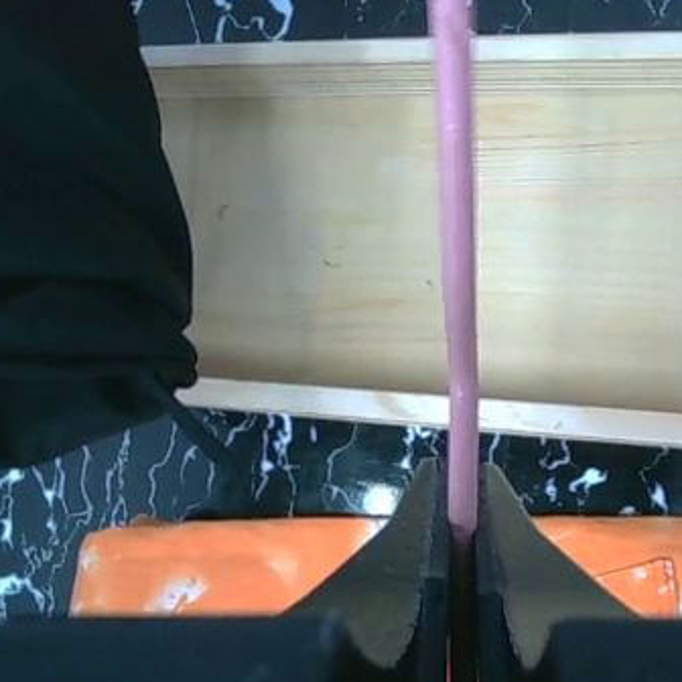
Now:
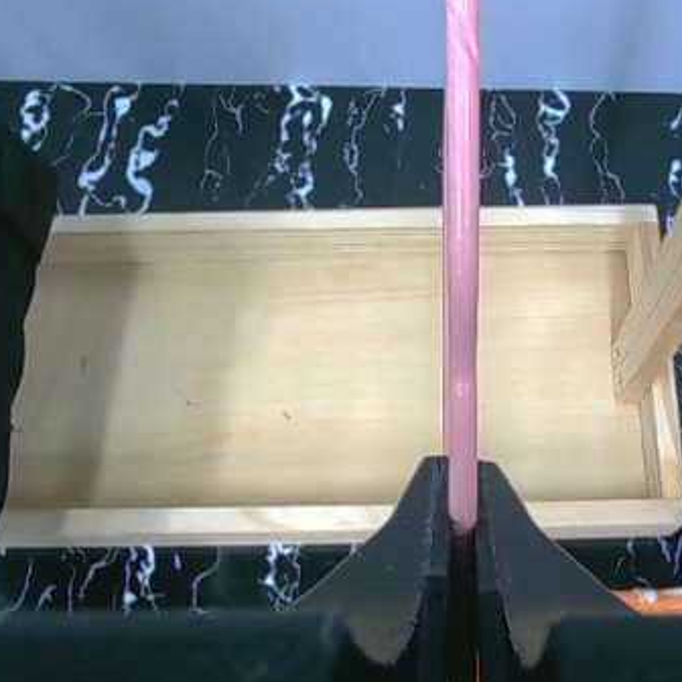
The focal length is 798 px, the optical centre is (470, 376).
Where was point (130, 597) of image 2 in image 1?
[268, 465]
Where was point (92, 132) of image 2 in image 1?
out of view
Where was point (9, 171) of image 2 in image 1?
[92, 8]
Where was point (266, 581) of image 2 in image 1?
[402, 464]
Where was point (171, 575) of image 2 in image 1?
[307, 447]
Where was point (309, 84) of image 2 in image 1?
out of view
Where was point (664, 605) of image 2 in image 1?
out of view
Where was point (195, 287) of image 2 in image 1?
[336, 128]
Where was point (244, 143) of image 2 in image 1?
out of view
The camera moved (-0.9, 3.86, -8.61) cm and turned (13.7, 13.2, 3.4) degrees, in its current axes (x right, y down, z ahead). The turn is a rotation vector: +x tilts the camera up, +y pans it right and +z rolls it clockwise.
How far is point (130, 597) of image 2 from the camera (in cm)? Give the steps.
Match in image 1: (268, 465)
Lens distortion: small
Corrected for the turn = (268, 465) rotated by (-13.7, -13.2, -3.4) degrees = (48, 707)
Disparity in y = 707 - 597 = 110 px
Pixels from centre = 707 - 376 = 331 px
Depth = (focal length · move down - pixels from centre · move ahead) / disparity = (798 · 3.86 - 331 · (-8.61)) / 110 = (3080.28 - (-2849.91)) / 110 = 5930.19 / 110 = 53.9 cm
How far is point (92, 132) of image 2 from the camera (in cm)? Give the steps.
Match in image 1: out of view, so can't triangulate
Estimated depth ≈ 67.6 cm
